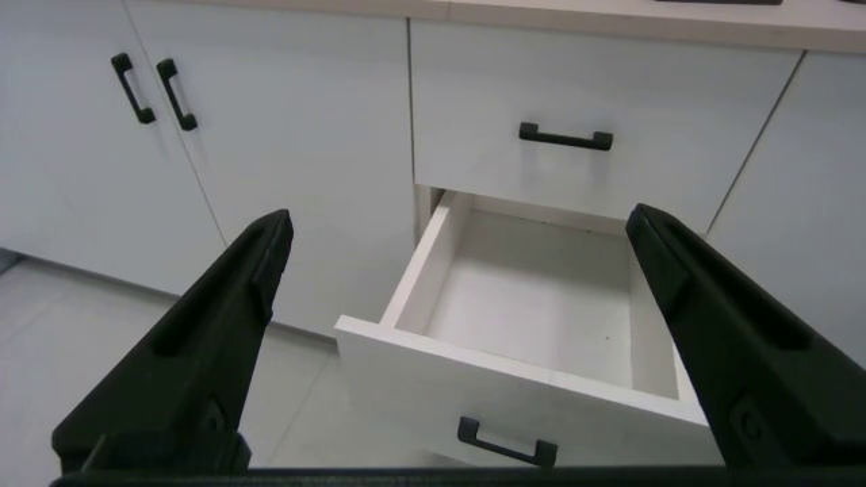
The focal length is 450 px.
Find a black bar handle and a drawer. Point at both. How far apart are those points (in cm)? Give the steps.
Black bar handle: at (545, 448), depth ≈ 44.6 cm
Drawer: at (681, 99), depth ≈ 45.3 cm
Difference in the image plane ≈ 38.1 cm
Depth difference = 45.3 - 44.6 = 0.7 cm
Total distance = √(difference in the image plane² + depth difference²) = √(38.1² + 0.7²) = 38.1 cm
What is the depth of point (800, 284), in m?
0.546
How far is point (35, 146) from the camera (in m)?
0.806
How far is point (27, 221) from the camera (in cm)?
98.0
